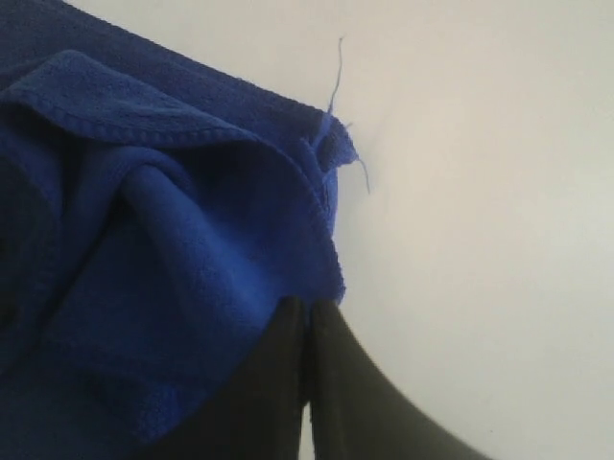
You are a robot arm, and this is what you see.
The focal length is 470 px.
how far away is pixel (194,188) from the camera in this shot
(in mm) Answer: 177 mm
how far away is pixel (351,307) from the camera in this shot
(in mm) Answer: 188 mm
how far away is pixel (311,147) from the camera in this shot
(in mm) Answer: 187 mm
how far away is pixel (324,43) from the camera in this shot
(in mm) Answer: 222 mm
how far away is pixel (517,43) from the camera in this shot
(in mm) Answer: 222 mm
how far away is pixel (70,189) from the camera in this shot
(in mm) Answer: 169 mm
